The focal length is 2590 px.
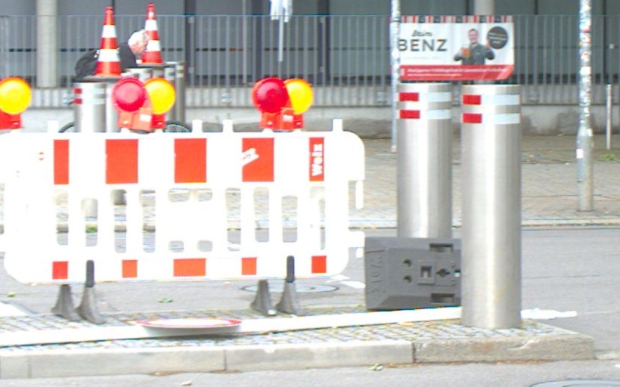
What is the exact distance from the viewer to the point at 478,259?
14.8 meters

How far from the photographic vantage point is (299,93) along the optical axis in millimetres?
40403

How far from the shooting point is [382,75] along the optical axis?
40678 millimetres

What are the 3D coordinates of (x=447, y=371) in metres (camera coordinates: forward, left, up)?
(13.26, -0.70, -0.90)

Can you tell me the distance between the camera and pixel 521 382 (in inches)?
512

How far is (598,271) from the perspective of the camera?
19.5m

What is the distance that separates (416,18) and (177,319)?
26.2 metres

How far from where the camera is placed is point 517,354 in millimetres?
13421

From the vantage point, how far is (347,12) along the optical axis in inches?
1765

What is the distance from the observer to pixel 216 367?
12929 mm

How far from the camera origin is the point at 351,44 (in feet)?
147

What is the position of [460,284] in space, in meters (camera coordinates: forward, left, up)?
(14.76, -0.85, -0.51)

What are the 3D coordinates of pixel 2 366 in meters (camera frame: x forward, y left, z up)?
(12.62, 1.50, -0.84)
